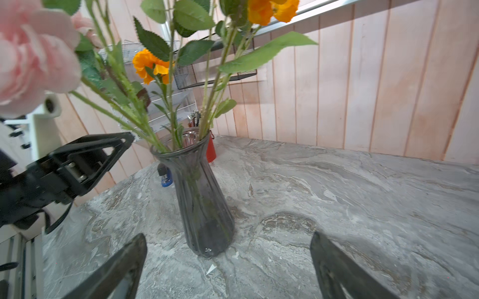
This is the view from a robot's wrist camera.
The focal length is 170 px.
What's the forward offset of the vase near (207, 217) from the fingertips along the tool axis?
0.147 m more.
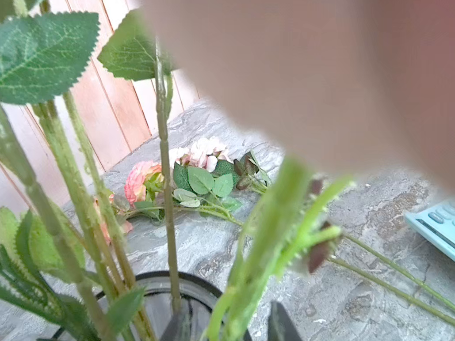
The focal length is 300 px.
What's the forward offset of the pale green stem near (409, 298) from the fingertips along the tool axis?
0.155 m more.
